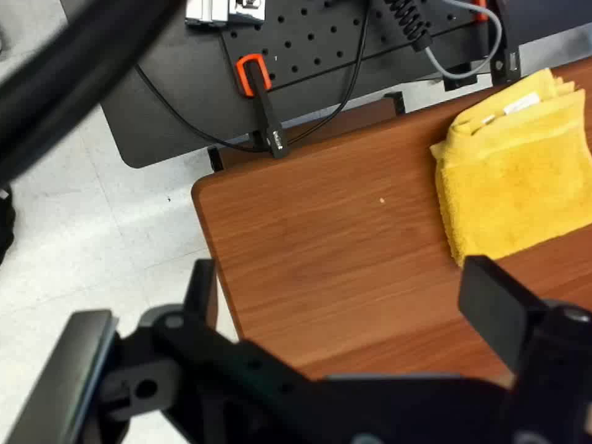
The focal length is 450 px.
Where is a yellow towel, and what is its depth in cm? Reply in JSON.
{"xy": [522, 185], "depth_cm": 50.0}
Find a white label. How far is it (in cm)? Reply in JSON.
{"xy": [530, 100], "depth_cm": 47.9}
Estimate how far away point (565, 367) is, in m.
0.089
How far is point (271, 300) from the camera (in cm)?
50.5
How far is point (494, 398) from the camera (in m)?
0.089
